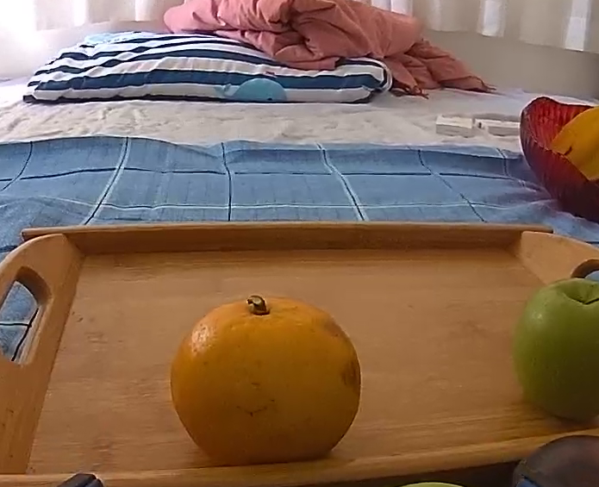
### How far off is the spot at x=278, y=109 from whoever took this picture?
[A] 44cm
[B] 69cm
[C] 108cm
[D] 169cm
C

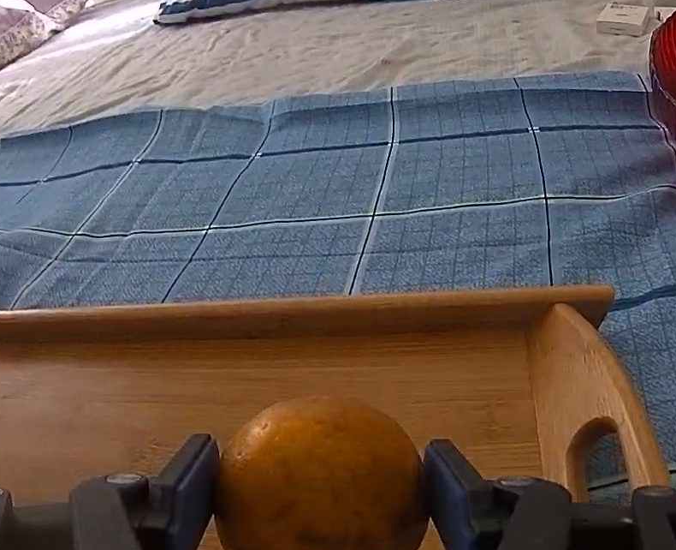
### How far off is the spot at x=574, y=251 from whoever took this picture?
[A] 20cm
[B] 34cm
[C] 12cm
B

